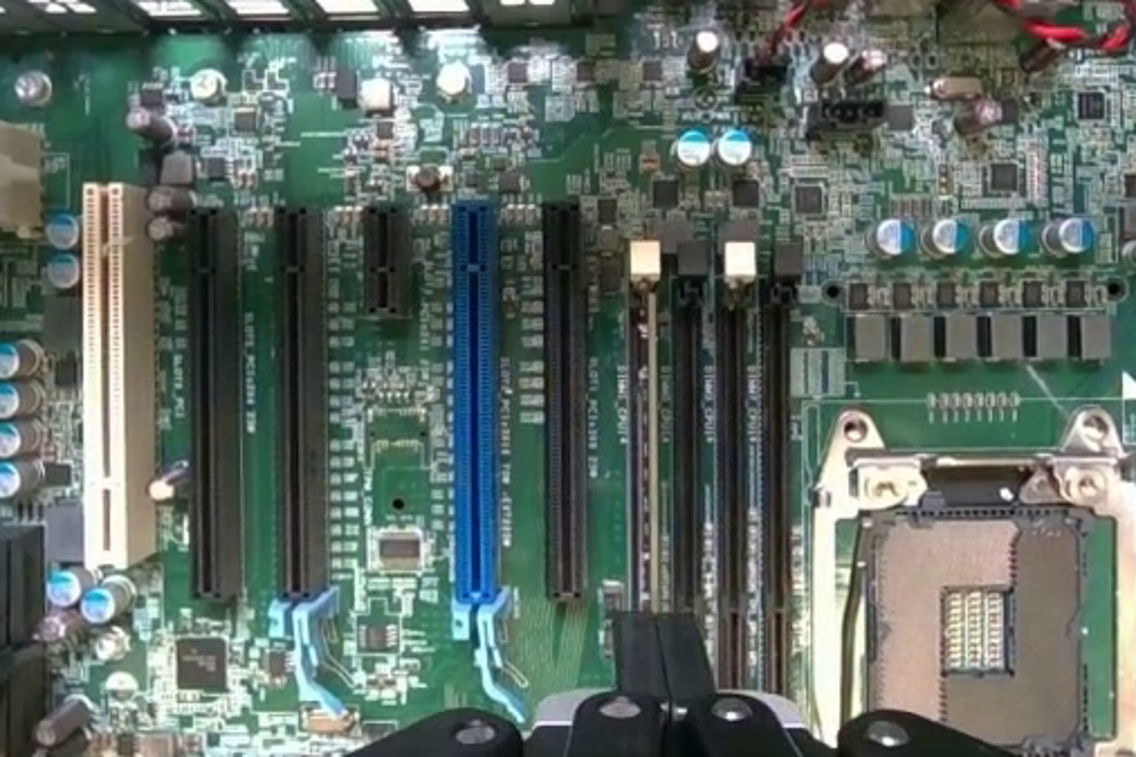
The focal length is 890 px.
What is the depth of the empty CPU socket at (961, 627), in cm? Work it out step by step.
Actual size: about 5.0 cm
Opposite edges: (868, 625), (1081, 630)
Size in the image = sqrt((1081 - 868)^2 + (630 - 625)^2) = 213 px
Distance from the camera = focal length * actual size / size in the image = 890 * 5.0 / 213 = 20.9 cm
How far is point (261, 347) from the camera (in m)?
0.208
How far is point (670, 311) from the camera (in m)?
0.206
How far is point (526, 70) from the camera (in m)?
0.208
